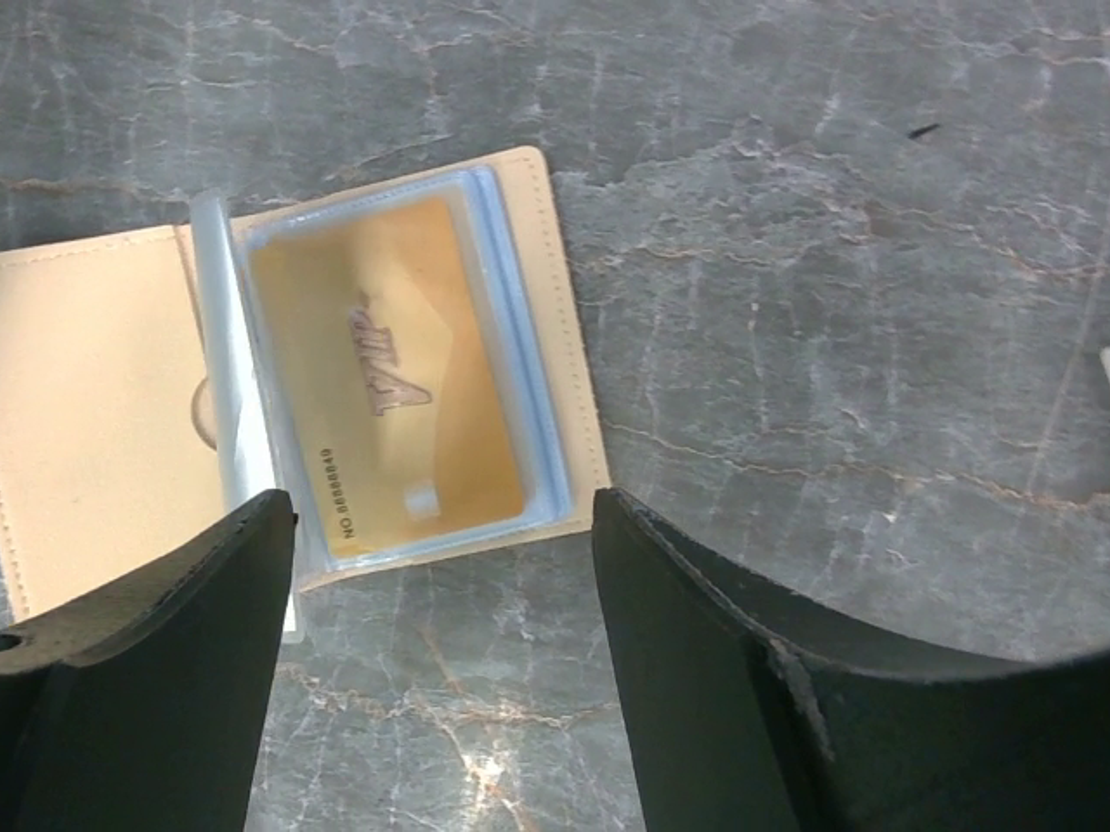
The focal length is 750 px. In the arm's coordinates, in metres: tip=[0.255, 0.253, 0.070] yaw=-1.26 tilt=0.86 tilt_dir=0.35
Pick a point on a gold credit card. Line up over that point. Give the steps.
Gold credit card: at (384, 368)
Where the gripper would land: (453, 476)
Offset right in the image ~ -0.019 m
Offset up in the image ~ 0.029 m
Image right, in the arm's axes = (cos(yaw), sin(yaw)) = (cos(-1.26), sin(-1.26)) = (0.306, -0.952)
Image up, in the arm's axes = (-sin(yaw), cos(yaw)) = (0.952, 0.306)
Move = offset right * image right + offset up * image up = -0.019 * (0.306, -0.952) + 0.029 * (0.952, 0.306) = (0.022, 0.027) m
Goal = tip + move = (0.255, 0.253) + (0.022, 0.027) = (0.277, 0.280) m
Length of the move = sqrt(0.022**2 + 0.027**2) = 0.035 m
Already lined up (within 0.02 m)? 0.035 >= 0.02, so no
